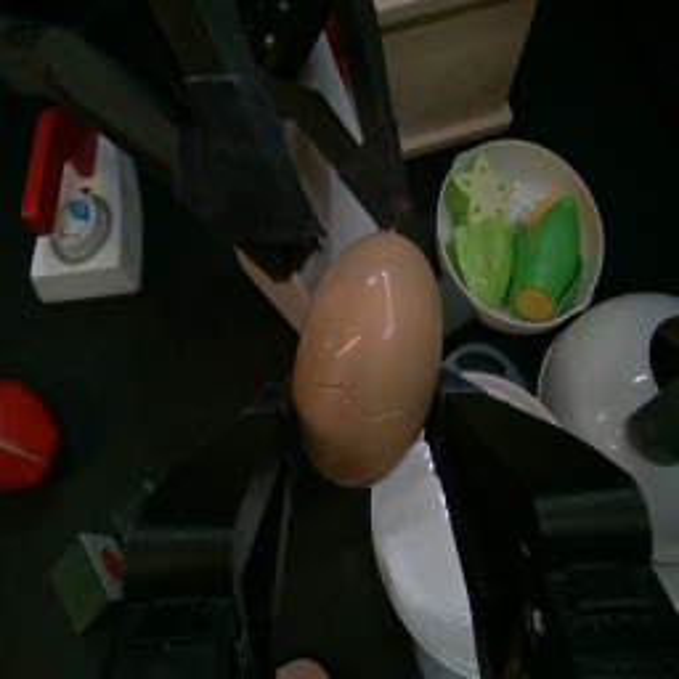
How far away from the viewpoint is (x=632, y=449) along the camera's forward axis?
215mm

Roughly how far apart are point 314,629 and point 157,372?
169mm

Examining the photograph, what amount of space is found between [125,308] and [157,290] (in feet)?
0.084

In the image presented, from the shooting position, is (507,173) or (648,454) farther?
(507,173)

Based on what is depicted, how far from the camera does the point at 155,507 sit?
0.076 m

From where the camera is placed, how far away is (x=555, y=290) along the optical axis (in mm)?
269

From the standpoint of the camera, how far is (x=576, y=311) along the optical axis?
0.887 ft

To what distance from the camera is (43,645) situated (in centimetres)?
24.8

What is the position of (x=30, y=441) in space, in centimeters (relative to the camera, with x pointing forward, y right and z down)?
(25.4, -19.0, 4.6)

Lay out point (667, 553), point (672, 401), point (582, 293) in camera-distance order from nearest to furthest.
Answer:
point (672, 401), point (667, 553), point (582, 293)

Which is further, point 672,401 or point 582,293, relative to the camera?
point 582,293

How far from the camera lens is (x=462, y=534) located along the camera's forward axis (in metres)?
0.110

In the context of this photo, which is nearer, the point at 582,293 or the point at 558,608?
the point at 558,608

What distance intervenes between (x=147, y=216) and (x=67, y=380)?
0.377ft

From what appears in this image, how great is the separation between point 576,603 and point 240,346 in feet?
0.857

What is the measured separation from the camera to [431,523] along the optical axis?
0.257 m

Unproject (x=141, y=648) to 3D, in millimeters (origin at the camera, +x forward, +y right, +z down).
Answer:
(66, -32, 37)

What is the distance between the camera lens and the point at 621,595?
0.068 metres

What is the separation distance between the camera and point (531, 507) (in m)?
0.073

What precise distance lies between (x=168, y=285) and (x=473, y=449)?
282 mm

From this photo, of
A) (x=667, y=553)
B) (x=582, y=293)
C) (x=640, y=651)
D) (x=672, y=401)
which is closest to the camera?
(x=640, y=651)

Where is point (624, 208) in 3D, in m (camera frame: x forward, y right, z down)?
(0.320, 0.222, -0.077)

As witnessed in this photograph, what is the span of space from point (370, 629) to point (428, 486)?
0.073 meters
